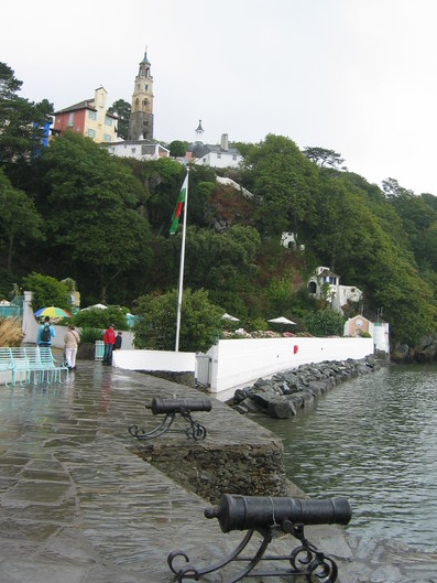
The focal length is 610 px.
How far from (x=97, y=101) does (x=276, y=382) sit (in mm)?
59980

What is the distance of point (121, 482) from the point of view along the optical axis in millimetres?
6535

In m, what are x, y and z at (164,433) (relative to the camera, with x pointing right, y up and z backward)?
(-0.81, -2.14, -9.21)

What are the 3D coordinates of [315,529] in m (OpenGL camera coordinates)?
(0.94, -2.31, -5.97)

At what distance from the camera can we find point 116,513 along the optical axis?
5.47m

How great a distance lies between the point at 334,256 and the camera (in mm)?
63533

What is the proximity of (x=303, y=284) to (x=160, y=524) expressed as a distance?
184 ft

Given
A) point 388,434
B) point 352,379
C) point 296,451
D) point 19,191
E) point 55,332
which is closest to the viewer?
point 296,451

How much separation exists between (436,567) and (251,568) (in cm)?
177

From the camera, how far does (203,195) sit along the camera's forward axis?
58.1 meters

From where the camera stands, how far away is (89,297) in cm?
4999

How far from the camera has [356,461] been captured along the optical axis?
14.3 metres

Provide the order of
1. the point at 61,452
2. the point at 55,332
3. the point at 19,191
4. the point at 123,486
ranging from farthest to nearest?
the point at 19,191, the point at 55,332, the point at 61,452, the point at 123,486

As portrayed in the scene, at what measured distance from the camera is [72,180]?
159 ft

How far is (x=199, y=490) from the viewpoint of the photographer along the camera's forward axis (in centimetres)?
833

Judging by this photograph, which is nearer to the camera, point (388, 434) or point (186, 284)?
point (388, 434)

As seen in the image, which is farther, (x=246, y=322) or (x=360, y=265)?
(x=360, y=265)

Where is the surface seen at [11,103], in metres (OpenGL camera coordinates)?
(-16.59, 15.10, -48.65)

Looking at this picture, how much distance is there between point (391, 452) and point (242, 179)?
52.9 metres

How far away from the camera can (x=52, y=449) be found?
779cm

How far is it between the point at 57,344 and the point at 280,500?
24983mm

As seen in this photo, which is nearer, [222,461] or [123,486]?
[123,486]

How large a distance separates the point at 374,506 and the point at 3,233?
39.5m
